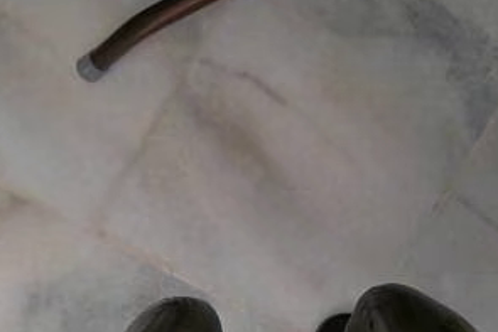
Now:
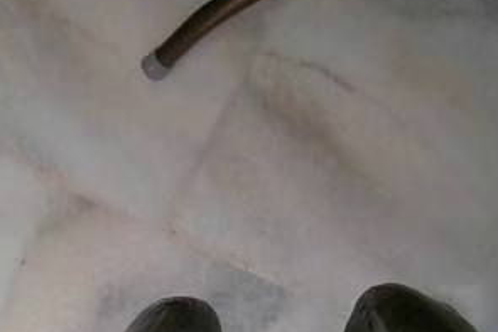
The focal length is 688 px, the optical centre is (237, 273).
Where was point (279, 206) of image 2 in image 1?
[206, 214]
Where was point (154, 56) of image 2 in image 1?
[89, 58]
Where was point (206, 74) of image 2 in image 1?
[141, 79]
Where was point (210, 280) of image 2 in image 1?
[135, 282]
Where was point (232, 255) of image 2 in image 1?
[158, 259]
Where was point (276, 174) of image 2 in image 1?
[204, 182]
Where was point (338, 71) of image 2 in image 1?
[270, 84]
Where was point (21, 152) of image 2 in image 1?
out of view
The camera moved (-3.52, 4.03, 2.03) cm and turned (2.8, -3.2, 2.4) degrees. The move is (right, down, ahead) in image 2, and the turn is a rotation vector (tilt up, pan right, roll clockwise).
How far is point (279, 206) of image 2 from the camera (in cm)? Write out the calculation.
Match in image 1: (206, 214)
Lens distortion: small
Corrected for the turn = (206, 214) rotated by (-2.8, 3.2, -2.4) degrees = (243, 248)
Disparity in y = 248 - 206 = 42 px
Pixels from centre = 248 - 273 = -25 px
Depth = (focal length * move down - pixels from centre * move ahead) / disparity = (688 * 4.03 - (-25) * 2.03) / 42 = (2772.64 - (-50.75)) / 42 = 2823.39 / 42 = 67.2 cm
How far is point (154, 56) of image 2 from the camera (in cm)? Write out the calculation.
Match in image 1: (89, 58)
Lens distortion: small
Corrected for the turn = (89, 58) rotated by (-2.8, 3.2, -2.4) degrees = (123, 102)
Disparity in y = 102 - 56 = 46 px
Pixels from centre = 102 - 273 = -171 px
Depth = (focal length * move down - pixels from centre * move ahead) / disparity = (688 * 4.03 - (-171) * 2.03) / 46 = (2772.64 - (-347.13)) / 46 = 3119.77 / 46 = 67.8 cm
